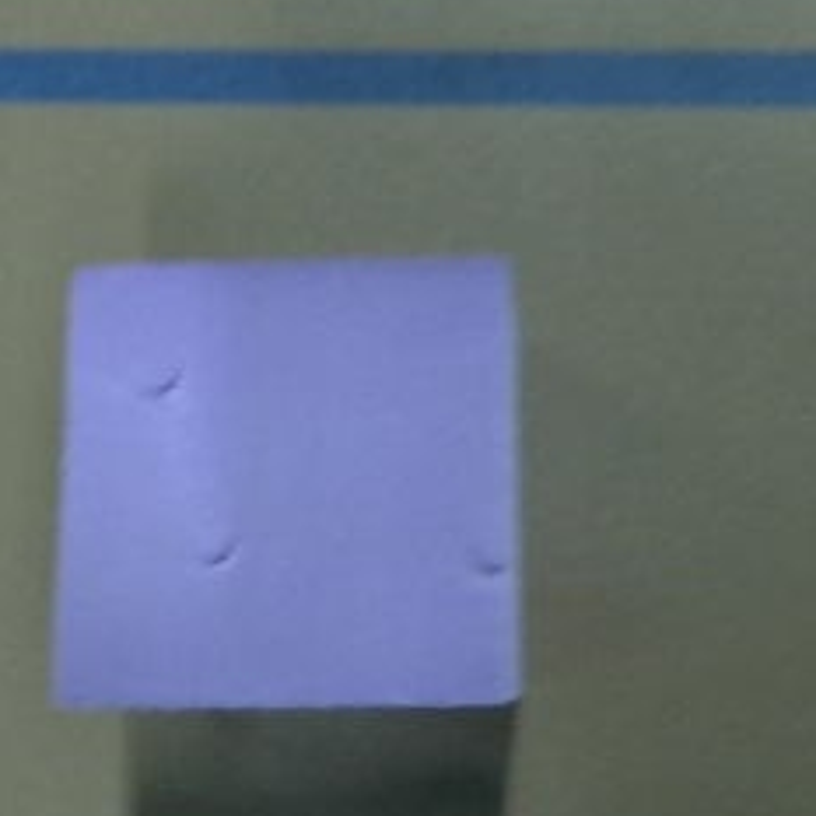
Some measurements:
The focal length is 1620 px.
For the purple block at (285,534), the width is 6.0 cm.
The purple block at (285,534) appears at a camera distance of 21.4 cm.
